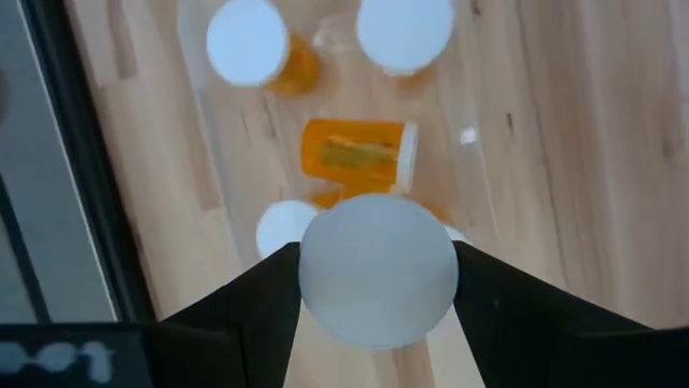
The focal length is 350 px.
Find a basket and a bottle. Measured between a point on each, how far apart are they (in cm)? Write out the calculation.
Basket: at (474, 128), depth ~ 22.8 cm
Bottle: at (377, 268), depth ~ 9.9 cm
Offset in the image plane ~ 9.9 cm
Depth offset = 22.8 - 9.9 = 12.9 cm
Straight-line distance = sqrt(offset in the image plane**2 + depth offset**2) = sqrt(9.9**2 + 12.9**2) = 16.3 cm
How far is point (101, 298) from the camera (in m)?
0.309
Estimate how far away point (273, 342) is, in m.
0.077
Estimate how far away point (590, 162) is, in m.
0.217
